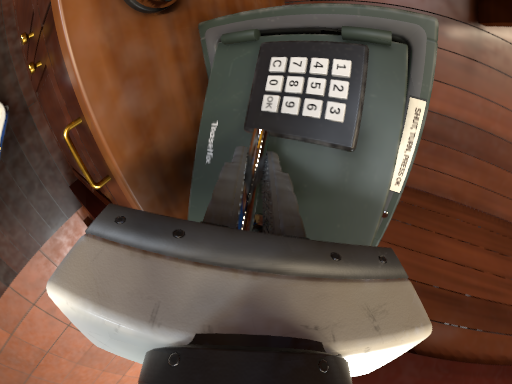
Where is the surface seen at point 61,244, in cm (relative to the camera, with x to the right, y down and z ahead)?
(-101.1, 27.3, 77.8)

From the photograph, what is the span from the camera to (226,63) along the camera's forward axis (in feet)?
0.79

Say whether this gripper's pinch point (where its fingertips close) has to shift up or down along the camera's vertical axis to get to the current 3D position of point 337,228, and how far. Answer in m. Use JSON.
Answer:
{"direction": "down", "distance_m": 0.066}

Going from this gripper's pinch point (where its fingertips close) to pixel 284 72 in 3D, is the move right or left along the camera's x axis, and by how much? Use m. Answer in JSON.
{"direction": "right", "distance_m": 0.030}

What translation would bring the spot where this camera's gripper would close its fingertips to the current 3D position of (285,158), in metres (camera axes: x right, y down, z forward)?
(0.031, -0.004, 0.011)

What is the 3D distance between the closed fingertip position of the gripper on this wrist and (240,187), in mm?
81

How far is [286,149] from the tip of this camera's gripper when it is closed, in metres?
0.04

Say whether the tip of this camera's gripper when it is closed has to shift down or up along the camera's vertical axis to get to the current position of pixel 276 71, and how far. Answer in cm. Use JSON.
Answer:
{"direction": "up", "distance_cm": 9.3}

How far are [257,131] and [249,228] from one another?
86 millimetres

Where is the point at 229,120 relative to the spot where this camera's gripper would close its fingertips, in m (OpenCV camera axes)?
(-0.031, -0.055, 0.040)

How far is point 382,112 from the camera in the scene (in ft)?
0.54

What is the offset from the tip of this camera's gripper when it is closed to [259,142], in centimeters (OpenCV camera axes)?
(0.4, -1.1, -2.9)

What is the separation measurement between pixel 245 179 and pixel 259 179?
0.040 ft

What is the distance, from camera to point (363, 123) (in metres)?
0.17

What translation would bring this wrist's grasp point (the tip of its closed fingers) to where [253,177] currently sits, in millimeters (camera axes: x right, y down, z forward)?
(-1, 18, -24)

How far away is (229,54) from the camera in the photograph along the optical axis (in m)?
0.24

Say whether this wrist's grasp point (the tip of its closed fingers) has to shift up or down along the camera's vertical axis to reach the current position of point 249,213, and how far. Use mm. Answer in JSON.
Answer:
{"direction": "down", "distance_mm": 49}

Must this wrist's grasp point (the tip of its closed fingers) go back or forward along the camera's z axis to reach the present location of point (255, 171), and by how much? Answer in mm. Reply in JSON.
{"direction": "back", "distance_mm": 25}

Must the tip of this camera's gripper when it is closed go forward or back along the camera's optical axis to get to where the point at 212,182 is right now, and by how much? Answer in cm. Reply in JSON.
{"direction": "forward", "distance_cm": 6.2}
